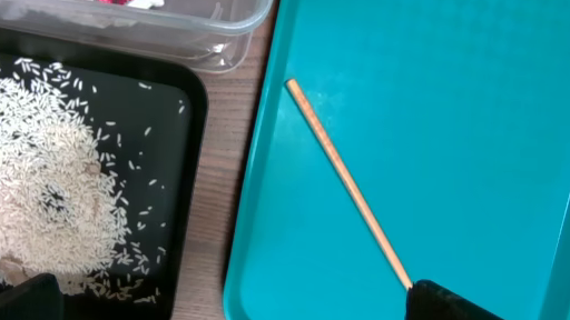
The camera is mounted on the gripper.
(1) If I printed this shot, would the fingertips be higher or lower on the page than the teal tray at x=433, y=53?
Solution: The fingertips are lower in the shot.
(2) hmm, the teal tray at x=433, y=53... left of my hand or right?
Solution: Compared with the jaws, the teal tray at x=433, y=53 is off to the right.
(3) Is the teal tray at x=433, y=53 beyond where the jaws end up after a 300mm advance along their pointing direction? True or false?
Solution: False.
